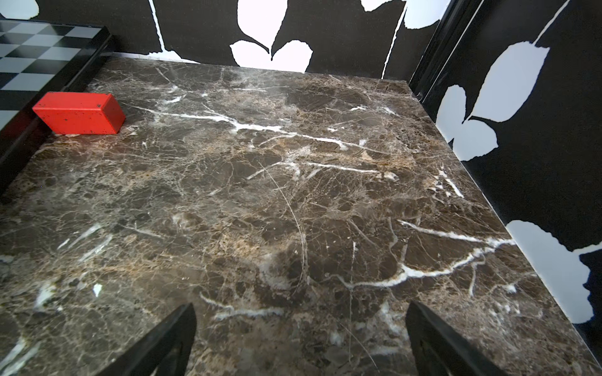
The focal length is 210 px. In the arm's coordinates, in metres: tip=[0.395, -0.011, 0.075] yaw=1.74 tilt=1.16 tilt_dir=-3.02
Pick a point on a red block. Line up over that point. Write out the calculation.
Red block: at (74, 112)
Spot straight below the gripper: (287, 337)
Offset right in the picture ≈ -0.221 m
Offset up in the picture ≈ 0.166 m
Picture right, in the arm's axes = (cos(yaw), sin(yaw)) = (cos(1.74), sin(1.74)) = (-0.168, 0.986)
Picture up, in the arm's axes = (-sin(yaw), cos(yaw)) = (-0.986, -0.168)
Move = offset right × picture right + offset up × picture up = -0.221 × (-0.168, 0.986) + 0.166 × (-0.986, -0.168) = (-0.127, -0.246) m
Target = tip + move = (0.395, -0.011) + (-0.127, -0.246) = (0.268, -0.257) m
Length of the move = √((-0.127)² + (-0.246)²) = 0.277 m
Already lined up (within 0.02 m)? 0.277 ≥ 0.02, so no
